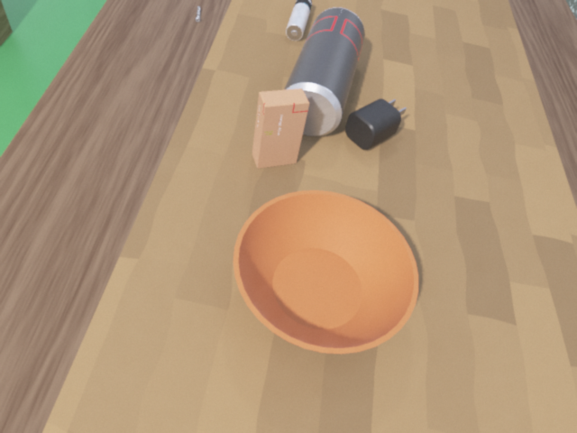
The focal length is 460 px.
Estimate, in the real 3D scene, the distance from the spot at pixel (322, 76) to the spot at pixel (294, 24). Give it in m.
0.137
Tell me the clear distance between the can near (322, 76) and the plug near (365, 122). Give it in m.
0.006
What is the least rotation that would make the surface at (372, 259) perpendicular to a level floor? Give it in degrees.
43
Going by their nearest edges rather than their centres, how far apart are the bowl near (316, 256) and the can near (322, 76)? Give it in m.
0.084
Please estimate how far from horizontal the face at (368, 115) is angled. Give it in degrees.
1
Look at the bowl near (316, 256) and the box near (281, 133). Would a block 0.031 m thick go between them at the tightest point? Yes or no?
Yes.
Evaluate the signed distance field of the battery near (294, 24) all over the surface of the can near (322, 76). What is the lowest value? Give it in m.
0.017
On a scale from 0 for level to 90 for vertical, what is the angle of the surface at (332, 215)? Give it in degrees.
58
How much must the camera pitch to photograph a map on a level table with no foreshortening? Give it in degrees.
38
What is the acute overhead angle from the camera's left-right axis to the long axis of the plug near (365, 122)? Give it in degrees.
41
